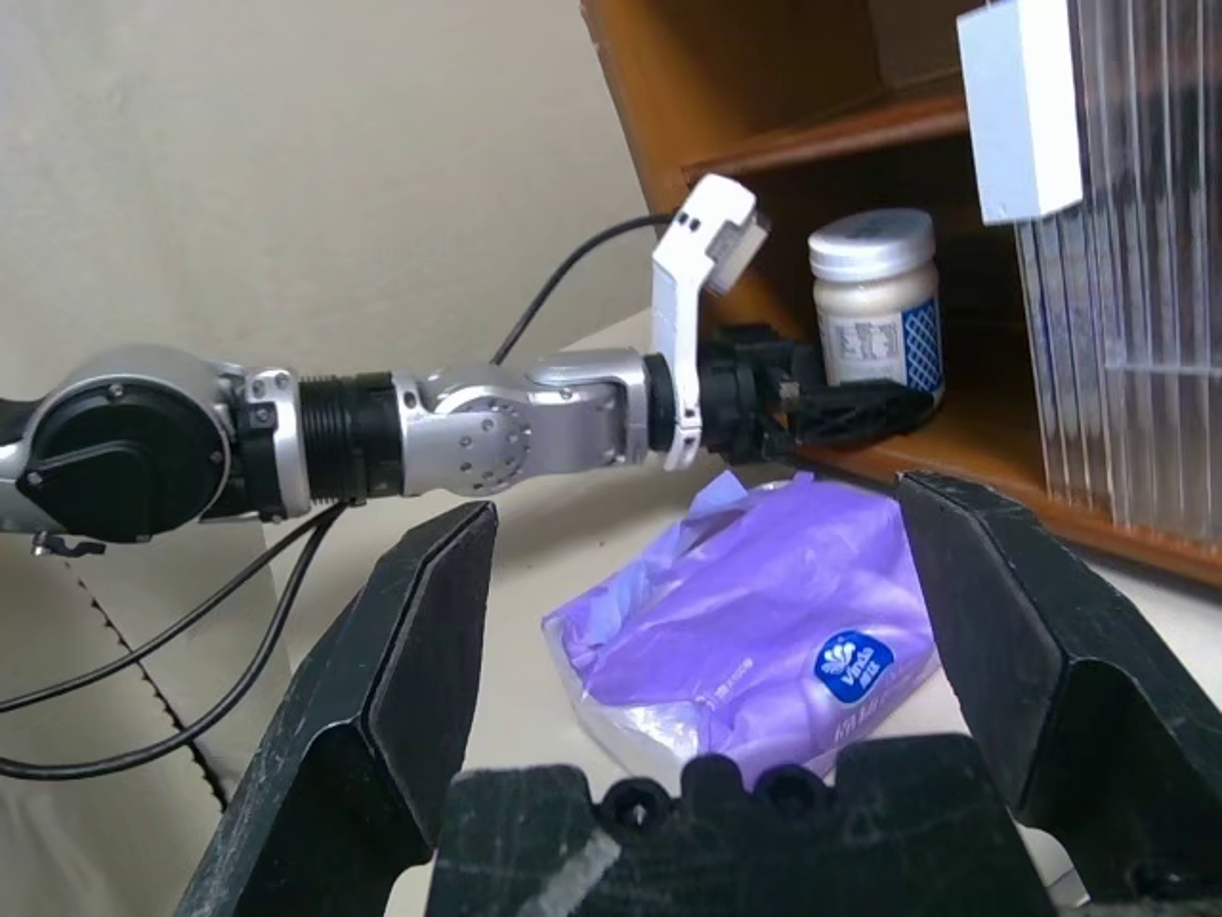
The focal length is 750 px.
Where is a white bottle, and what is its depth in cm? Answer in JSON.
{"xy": [871, 258], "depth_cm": 33.5}
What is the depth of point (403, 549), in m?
0.092
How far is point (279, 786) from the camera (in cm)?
6.2
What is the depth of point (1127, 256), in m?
0.230
